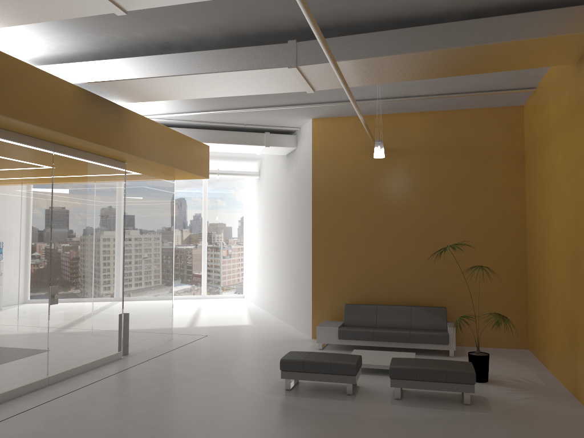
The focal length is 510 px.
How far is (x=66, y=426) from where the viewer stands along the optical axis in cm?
526

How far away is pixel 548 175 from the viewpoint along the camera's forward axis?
7.59m

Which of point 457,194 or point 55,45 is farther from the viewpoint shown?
point 457,194

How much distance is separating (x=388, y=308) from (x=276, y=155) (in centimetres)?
566

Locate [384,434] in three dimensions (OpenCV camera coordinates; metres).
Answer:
(0.93, 2.16, 5.06)

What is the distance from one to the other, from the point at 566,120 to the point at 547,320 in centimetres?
309

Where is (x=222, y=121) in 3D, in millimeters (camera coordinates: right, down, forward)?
(-1476, -2067, 10686)

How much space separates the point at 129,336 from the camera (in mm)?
8650

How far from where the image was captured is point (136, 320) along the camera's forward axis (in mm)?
8843

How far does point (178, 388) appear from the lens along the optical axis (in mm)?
6690

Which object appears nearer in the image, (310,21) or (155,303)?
(310,21)

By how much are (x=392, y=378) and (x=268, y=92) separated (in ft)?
13.5

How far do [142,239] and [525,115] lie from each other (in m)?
7.32

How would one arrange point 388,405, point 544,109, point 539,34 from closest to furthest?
point 539,34, point 388,405, point 544,109

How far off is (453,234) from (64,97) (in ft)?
23.0

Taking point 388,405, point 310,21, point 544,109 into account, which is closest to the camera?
point 310,21

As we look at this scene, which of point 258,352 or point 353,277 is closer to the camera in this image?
point 258,352

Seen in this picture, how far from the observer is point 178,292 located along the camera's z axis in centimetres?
1744

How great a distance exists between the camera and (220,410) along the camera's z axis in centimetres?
577

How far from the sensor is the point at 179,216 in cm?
1755

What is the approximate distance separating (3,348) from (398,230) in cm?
686

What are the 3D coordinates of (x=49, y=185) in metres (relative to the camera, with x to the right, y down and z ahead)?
(-3.29, -0.46, 6.85)

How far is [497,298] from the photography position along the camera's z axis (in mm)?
9368
